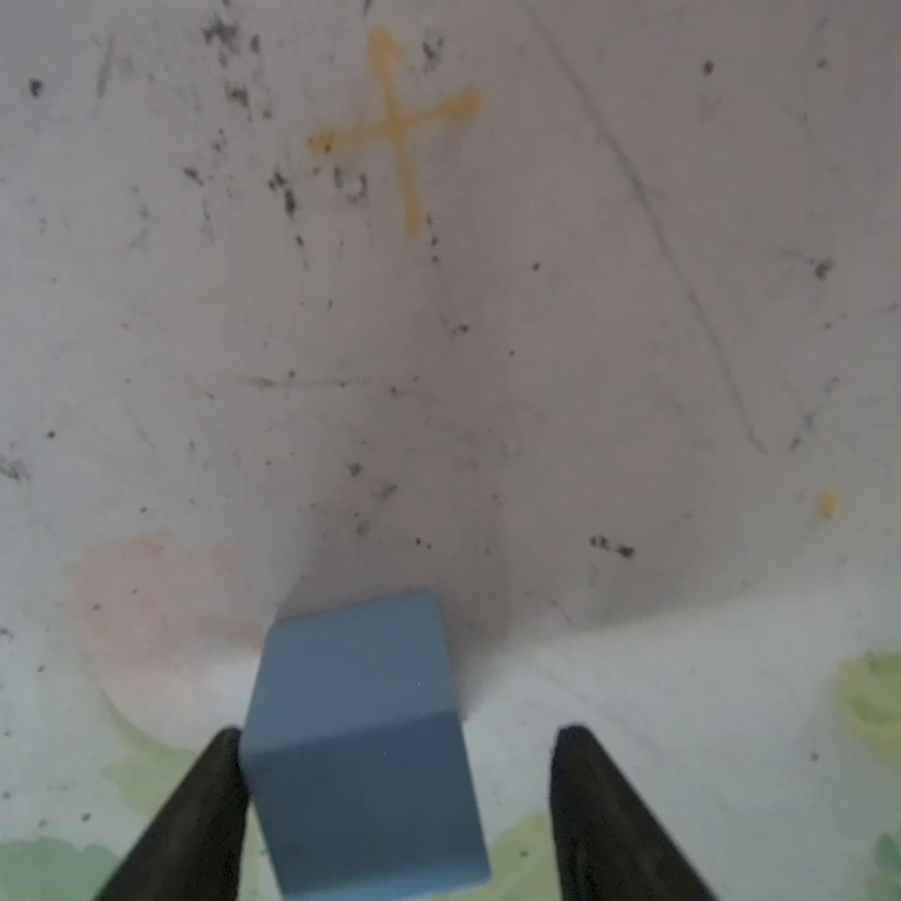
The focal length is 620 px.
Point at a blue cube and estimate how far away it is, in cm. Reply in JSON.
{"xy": [353, 752], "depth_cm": 8.4}
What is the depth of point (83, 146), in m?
0.09
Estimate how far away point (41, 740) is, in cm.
11.5
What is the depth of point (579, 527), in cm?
11.0
